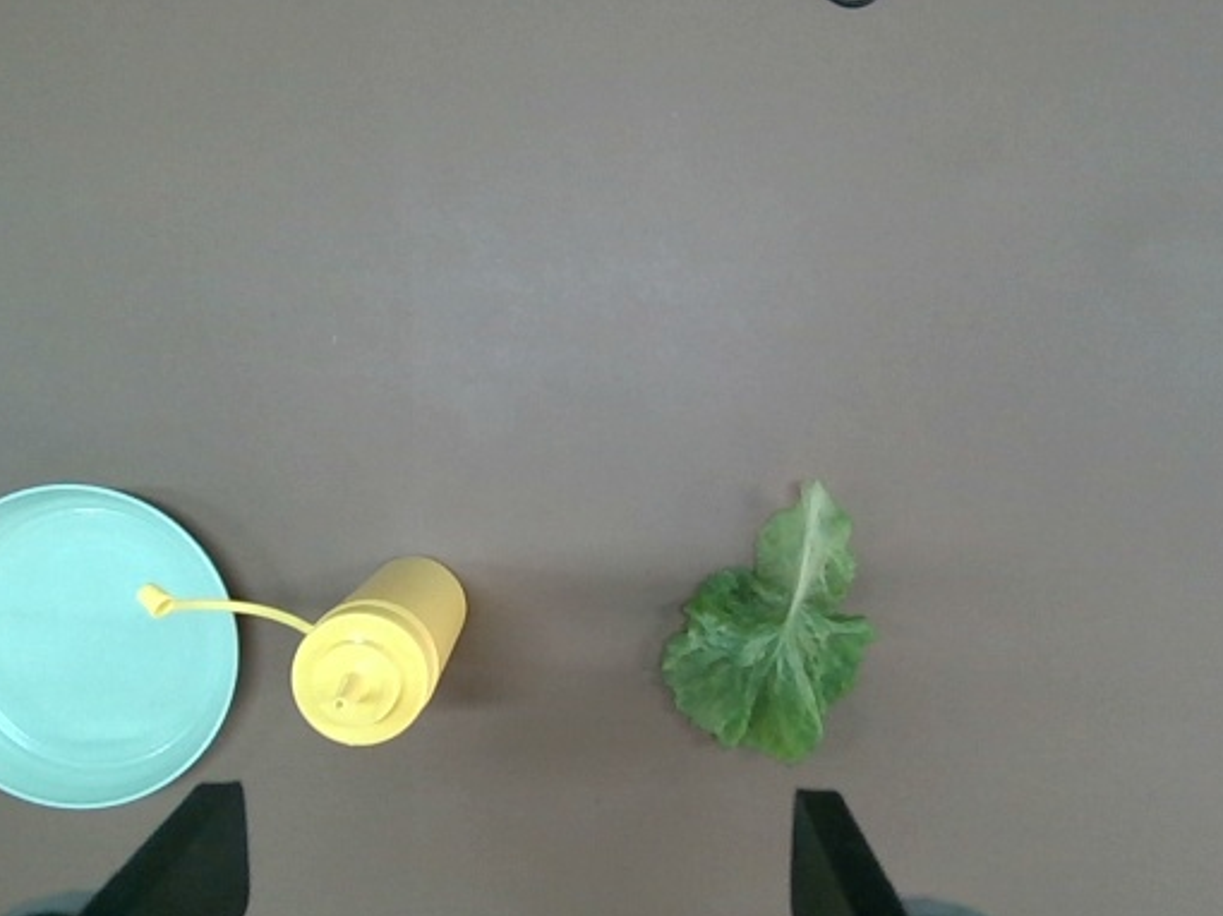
- What's the minimum gripper opening that fits around the lettuce leaf, in cm?
= 10.9
- If I'm looking through this camera, how far away is the yellow bottle, in cm?
= 41.0
- What is the depth value of the lettuce leaf, in cm?
= 56.0
- Camera distance of the mint-green plate, in cm?
= 57.4
